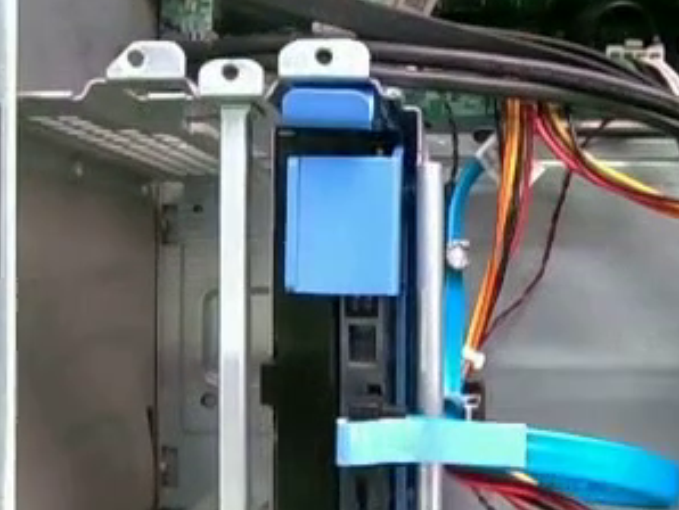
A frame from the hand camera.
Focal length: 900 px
distance camera the spot at (x=44, y=422)
[inches] Number only.
=> 9.0
Estimate, in the real 3D scene, the distance from the spot at (x=44, y=422) to the spot at (x=636, y=140). [inches] Number only.
=> 8.4
Give me the depth of the spot at (x=636, y=140). [inches] Number only.
=> 12.4
How far off is the spot at (x=297, y=228) from whoever took this picture, in inches? Number only.
=> 6.7
